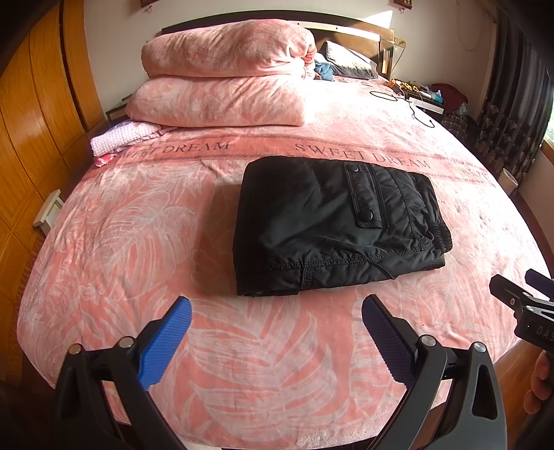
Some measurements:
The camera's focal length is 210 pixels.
> Tell me which of the pink leaf-print blanket located at (145, 242) and the folded pink duvet located at (225, 73) sits nearer to the lens.
the pink leaf-print blanket
> i need the depth for point (249, 410)
7.4in
> Give me the direct distance from point (320, 97) to the folded pink duvet located at (225, 73).
19.8in
> Give me the range from the camera to point (121, 297).
10.5in
> Please tell me the depth of point (320, 97) as seen from the camera.
32.0in
> Can you estimate how far point (134, 207) is from the pink leaf-print blanket located at (145, 242)?
4.6in
